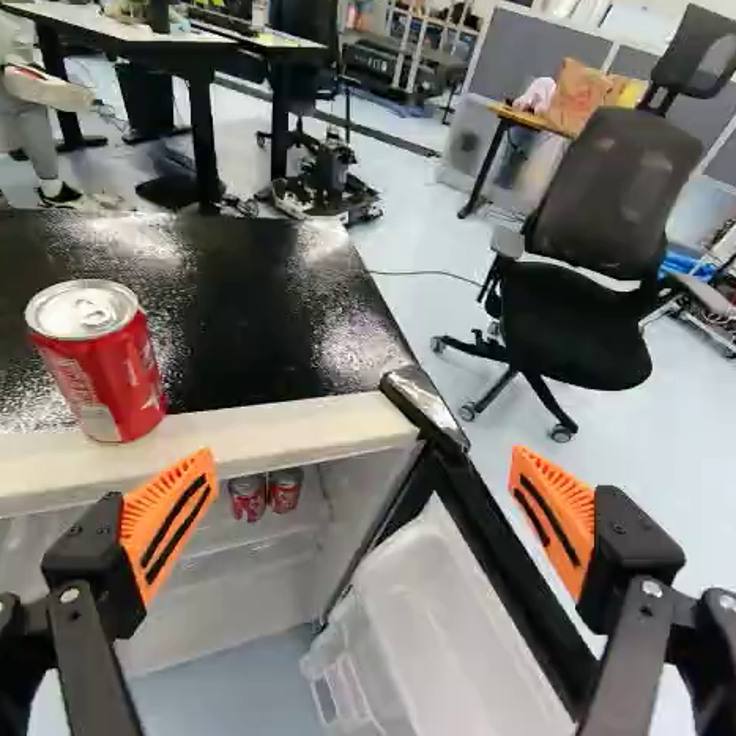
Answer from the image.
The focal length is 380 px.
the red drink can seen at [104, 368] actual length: 4.4 inches
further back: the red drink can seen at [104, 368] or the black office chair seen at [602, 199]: the black office chair
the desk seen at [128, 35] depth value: 50.5 inches
